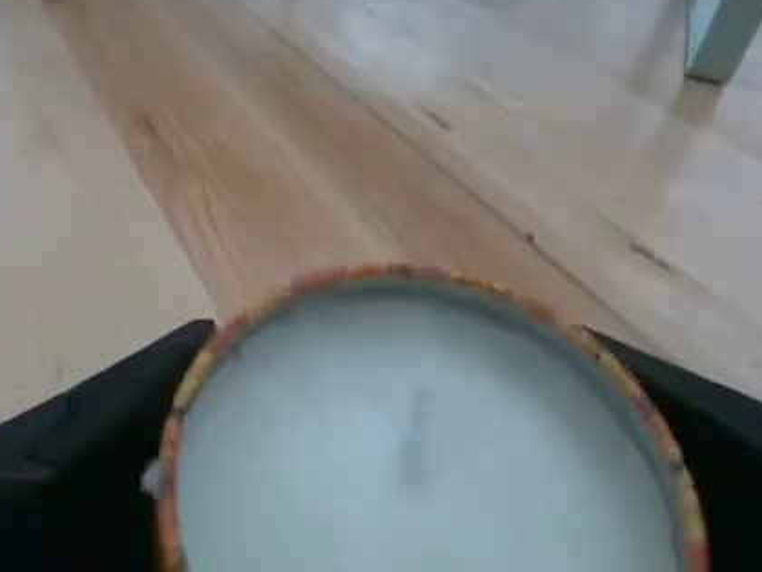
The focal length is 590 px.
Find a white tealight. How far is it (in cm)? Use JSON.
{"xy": [416, 441], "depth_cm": 7.6}
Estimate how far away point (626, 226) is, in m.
0.16
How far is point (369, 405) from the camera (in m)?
0.08
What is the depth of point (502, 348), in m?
0.08
